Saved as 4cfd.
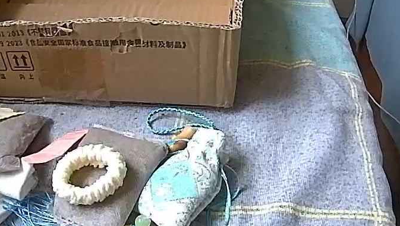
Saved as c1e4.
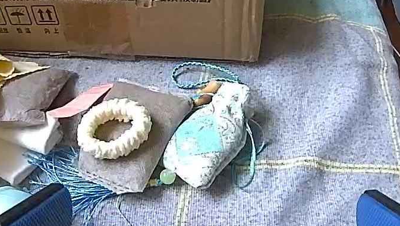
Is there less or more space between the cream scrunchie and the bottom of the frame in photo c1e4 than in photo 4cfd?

more

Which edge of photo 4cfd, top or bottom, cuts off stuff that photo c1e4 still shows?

bottom

